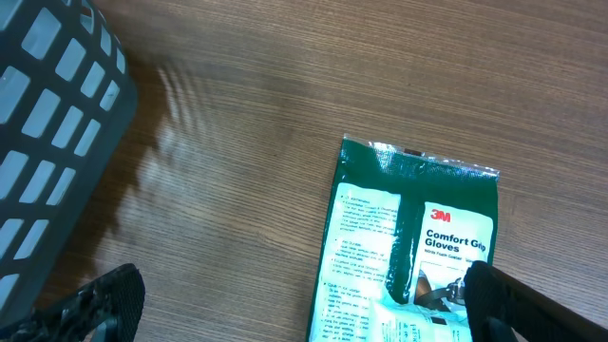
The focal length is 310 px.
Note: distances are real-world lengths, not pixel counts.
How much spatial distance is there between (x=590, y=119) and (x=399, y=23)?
199 mm

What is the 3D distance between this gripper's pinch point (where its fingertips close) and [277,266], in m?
0.160

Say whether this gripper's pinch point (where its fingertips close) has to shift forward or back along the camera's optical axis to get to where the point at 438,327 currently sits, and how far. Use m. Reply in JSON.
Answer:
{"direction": "forward", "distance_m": 0.101}

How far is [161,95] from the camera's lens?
0.915ft

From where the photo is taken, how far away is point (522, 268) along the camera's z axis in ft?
0.829

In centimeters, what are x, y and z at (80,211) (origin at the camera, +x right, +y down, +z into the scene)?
(-18.4, 3.2, 25.0)

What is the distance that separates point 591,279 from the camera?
0.252 metres

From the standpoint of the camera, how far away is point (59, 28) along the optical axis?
17.5 centimetres

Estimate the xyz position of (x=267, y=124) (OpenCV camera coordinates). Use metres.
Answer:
(-0.034, -0.042, 0.275)

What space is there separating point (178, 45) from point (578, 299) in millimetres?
411

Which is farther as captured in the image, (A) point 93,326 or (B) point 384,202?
(B) point 384,202

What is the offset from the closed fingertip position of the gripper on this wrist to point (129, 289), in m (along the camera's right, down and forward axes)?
(-0.048, -0.001, -0.010)

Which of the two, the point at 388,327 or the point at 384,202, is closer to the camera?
the point at 388,327

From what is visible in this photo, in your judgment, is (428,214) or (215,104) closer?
(428,214)

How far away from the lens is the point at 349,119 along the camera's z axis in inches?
10.98

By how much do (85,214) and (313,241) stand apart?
190 mm

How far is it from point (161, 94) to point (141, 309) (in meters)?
0.231

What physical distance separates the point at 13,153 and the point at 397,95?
0.921 ft

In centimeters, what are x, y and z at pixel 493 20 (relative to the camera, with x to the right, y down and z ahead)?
(18.9, -15.2, 30.6)

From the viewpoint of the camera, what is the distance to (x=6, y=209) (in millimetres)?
177

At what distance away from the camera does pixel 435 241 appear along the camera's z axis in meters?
0.240

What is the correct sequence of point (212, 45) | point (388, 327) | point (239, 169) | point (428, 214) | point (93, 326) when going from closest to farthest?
point (93, 326) → point (388, 327) → point (428, 214) → point (239, 169) → point (212, 45)

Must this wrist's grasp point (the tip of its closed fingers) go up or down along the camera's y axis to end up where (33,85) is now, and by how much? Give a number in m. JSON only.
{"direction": "up", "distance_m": 0.082}

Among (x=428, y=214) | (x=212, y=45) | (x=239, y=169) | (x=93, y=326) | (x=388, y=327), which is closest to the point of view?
(x=93, y=326)

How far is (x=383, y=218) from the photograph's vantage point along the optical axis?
0.799 feet

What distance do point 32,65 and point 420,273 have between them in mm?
282

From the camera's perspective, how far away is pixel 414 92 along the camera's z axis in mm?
286
